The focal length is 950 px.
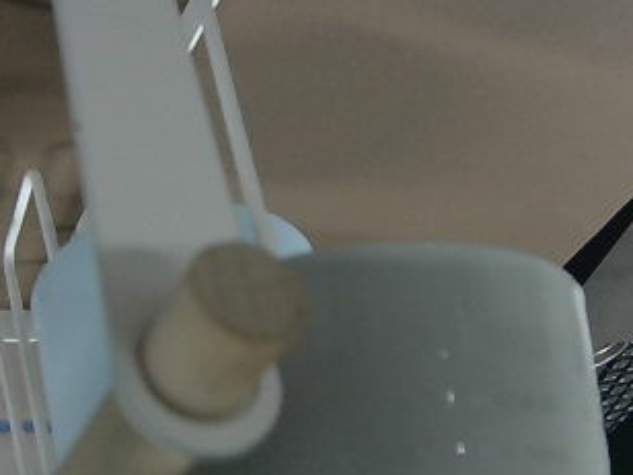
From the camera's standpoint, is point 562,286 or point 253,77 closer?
point 562,286

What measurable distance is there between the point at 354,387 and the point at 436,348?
0.040ft

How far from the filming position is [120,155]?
0.400 feet

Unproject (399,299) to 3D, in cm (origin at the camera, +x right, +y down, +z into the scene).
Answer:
(1.1, 0.8, 12.7)

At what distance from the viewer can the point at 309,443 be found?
125 millimetres

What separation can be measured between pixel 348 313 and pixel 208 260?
0.104 ft

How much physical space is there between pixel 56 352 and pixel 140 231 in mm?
117

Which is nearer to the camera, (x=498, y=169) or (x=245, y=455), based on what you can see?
(x=245, y=455)

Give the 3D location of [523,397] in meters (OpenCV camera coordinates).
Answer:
(0.028, 0.022, 0.132)

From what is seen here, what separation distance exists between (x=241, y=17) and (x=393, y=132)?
3.37 inches

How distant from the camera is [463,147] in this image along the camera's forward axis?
1.210 ft

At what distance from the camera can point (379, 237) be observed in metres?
0.40

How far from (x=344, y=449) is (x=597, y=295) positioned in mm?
485

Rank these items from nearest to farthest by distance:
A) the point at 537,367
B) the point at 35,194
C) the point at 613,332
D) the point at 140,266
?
the point at 140,266 < the point at 537,367 < the point at 35,194 < the point at 613,332

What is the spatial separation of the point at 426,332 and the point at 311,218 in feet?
0.83

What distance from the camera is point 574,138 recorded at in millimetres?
385

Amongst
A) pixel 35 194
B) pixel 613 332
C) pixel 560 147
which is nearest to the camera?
pixel 35 194

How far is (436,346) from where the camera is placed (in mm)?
127

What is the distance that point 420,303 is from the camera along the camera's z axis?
12.7 centimetres

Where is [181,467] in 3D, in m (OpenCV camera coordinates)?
(-0.016, 0.027, 0.113)

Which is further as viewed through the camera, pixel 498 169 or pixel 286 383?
pixel 498 169

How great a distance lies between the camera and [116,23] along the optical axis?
0.14 metres

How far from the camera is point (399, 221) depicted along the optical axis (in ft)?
1.30
